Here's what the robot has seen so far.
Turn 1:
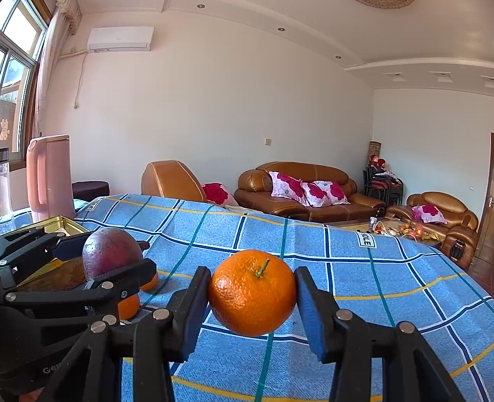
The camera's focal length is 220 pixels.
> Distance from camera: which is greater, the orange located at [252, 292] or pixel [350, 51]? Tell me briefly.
Pixel [350, 51] is further away.
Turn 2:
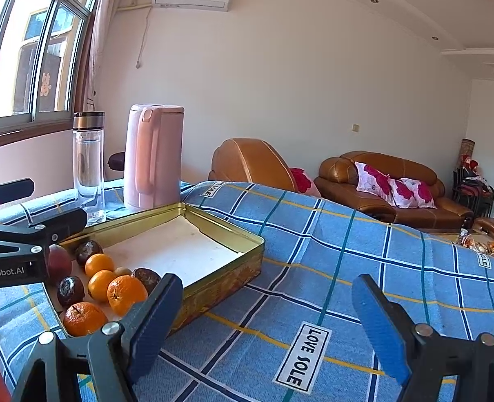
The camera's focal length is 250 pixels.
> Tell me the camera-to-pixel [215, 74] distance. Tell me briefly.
Estimated at 2.30 m.
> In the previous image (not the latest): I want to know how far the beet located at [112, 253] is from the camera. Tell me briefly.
Depth: 0.12 m.
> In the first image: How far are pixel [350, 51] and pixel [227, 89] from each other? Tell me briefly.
approx 2.15 m
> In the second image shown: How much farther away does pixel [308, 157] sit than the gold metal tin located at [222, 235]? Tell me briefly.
My estimate is 2.34 m.
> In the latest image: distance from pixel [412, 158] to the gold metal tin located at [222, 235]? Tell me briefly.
It comes to 3.55 m.
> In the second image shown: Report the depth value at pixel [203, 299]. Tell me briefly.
Estimated at 0.26 m.
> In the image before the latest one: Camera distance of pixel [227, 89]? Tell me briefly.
Close to 2.53 m.
